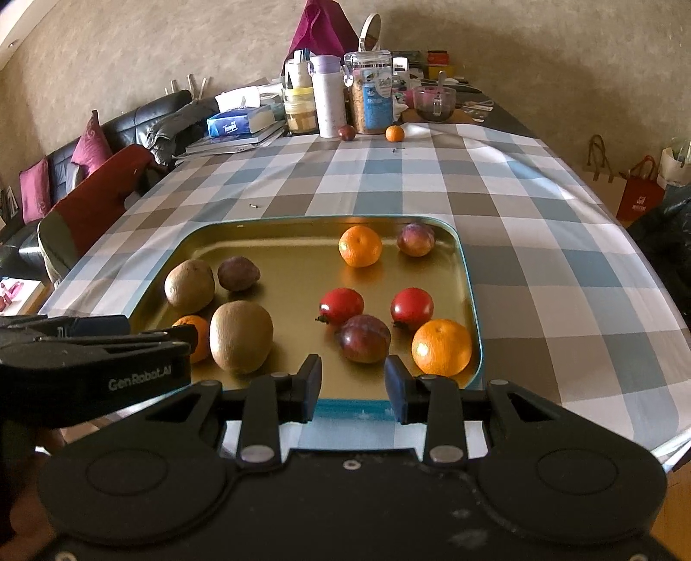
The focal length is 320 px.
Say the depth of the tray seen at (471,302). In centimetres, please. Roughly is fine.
The camera is 24 cm from the tray seen at (471,302).

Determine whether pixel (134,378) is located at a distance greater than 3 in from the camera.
Yes

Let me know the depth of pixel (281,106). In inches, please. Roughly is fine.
Roughly 34 in from the viewpoint.

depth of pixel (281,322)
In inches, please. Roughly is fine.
11 in, roughly.

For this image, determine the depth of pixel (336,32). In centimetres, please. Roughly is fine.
90 cm from the camera.

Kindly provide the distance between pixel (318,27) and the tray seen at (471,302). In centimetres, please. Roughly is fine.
My estimate is 109 cm.

